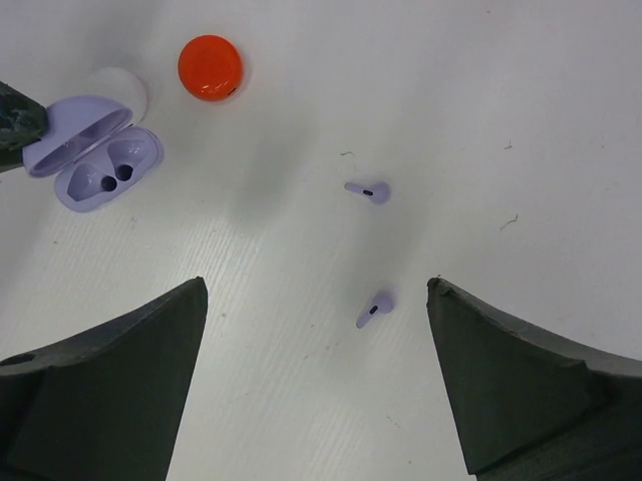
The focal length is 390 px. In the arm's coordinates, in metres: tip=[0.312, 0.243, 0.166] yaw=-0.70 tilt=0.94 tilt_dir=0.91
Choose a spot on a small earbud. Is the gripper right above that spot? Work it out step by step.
Small earbud: at (382, 305)
Where the gripper would land: (326, 272)
Gap right in the picture ≈ 0.043 m
Gap up in the picture ≈ -0.024 m
Picture right, in the arm's axes = (cos(yaw), sin(yaw)) = (cos(-0.70), sin(-0.70)) = (0.765, -0.644)
Picture up, in the arm's axes = (-sin(yaw), cos(yaw)) = (0.644, 0.765)
Move = gap right × picture right + gap up × picture up = 0.043 × (0.765, -0.644) + (-0.024) × (0.644, 0.765) = (0.017, -0.046) m
Goal = tip + move = (0.312, 0.243) + (0.017, -0.046) = (0.329, 0.197) m
Length of the move = √(0.017² + (-0.046)²) = 0.049 m
Lined up (within 0.02 m)? 0.049 ≥ 0.02, so no
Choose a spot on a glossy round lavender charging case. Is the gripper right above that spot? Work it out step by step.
Glossy round lavender charging case: at (101, 154)
Where the gripper would land: (326, 272)
Gap right in the picture ≈ -0.090 m
Gap up in the picture ≈ 0.054 m
Picture right, in the arm's axes = (cos(yaw), sin(yaw)) = (cos(-0.70), sin(-0.70)) = (0.765, -0.644)
Picture up, in the arm's axes = (-sin(yaw), cos(yaw)) = (0.644, 0.765)
Move = gap right × picture right + gap up × picture up = -0.090 × (0.765, -0.644) + 0.054 × (0.644, 0.765) = (-0.034, 0.099) m
Goal = tip + move = (0.312, 0.243) + (-0.034, 0.099) = (0.278, 0.342) m
Length of the move = √((-0.034)² + 0.099²) = 0.105 m
Lined up (within 0.02 m)? 0.105 ≥ 0.02, so no
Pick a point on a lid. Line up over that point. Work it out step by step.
Lid: at (81, 120)
Where the gripper would land: (326, 272)
Gap right in the picture ≈ -0.088 m
Gap up in the picture ≈ 0.063 m
Picture right, in the arm's axes = (cos(yaw), sin(yaw)) = (cos(-0.70), sin(-0.70)) = (0.765, -0.644)
Picture up, in the arm's axes = (-sin(yaw), cos(yaw)) = (0.644, 0.765)
Move = gap right × picture right + gap up × picture up = -0.088 × (0.765, -0.644) + 0.063 × (0.644, 0.765) = (-0.027, 0.105) m
Goal = tip + move = (0.312, 0.243) + (-0.027, 0.105) = (0.285, 0.348) m
Length of the move = √((-0.027)² + 0.105²) = 0.108 m
Lined up already (within 0.02 m)? 0.108 ≥ 0.02, so no
